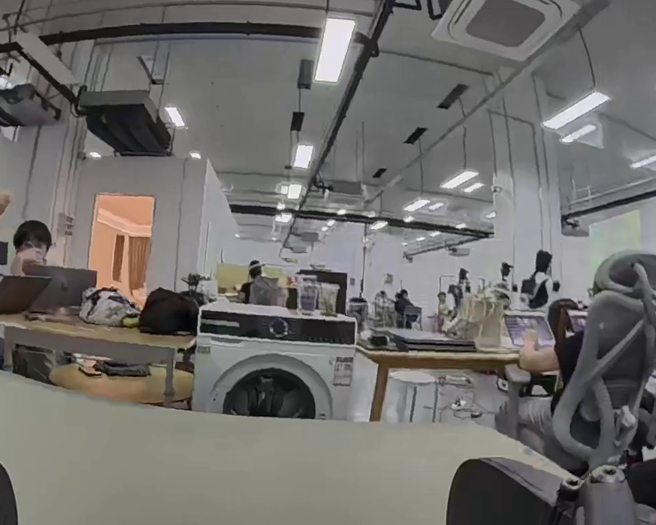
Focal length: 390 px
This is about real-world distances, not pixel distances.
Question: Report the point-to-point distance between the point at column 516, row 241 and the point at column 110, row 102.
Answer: 665 centimeters

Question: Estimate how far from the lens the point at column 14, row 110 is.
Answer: 413 centimeters

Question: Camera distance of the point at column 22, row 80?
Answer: 405 centimeters

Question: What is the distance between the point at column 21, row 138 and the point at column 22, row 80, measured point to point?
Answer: 120 centimeters

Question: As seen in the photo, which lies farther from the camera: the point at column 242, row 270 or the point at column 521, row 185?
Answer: The point at column 242, row 270

